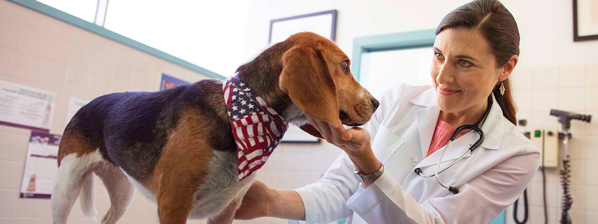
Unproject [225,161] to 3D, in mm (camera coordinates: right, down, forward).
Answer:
(-162, 109, 961)

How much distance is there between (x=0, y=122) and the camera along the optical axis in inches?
85.0

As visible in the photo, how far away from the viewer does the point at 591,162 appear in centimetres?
288

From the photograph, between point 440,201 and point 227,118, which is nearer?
point 227,118

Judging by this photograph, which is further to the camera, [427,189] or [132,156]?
[427,189]

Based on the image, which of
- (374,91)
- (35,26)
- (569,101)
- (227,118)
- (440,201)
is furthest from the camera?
(374,91)

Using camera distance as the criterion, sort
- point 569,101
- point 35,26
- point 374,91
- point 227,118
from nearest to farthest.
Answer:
point 227,118, point 35,26, point 569,101, point 374,91

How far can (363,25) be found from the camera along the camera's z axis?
13.1ft

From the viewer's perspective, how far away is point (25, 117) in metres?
2.26

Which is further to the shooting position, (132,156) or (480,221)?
(480,221)

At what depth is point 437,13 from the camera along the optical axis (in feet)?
12.0

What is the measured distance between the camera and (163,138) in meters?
0.99

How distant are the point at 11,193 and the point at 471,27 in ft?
7.49

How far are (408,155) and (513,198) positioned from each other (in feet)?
1.27

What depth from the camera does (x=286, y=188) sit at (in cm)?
417

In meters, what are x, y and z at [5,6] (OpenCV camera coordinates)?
(-1.44, -0.52, 2.15)

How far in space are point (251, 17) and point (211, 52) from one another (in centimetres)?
89

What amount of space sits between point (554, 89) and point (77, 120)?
3071mm

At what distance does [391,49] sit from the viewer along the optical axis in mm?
3922

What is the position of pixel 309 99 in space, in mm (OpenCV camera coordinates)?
(21, -25, 891)

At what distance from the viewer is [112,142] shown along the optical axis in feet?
3.59

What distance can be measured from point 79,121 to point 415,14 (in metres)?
3.13

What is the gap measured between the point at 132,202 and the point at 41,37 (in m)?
1.17
